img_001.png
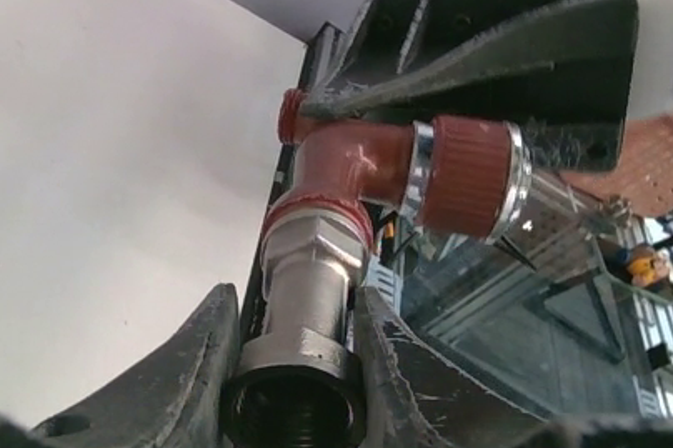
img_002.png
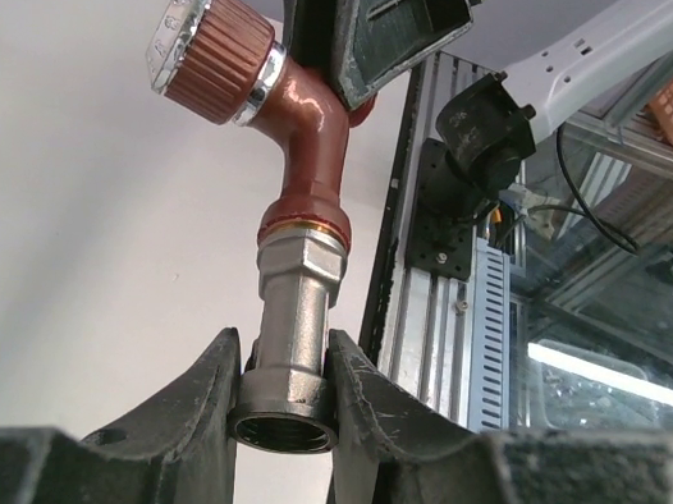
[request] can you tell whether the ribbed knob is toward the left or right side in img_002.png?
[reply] left
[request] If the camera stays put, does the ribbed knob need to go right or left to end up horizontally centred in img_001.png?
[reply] left
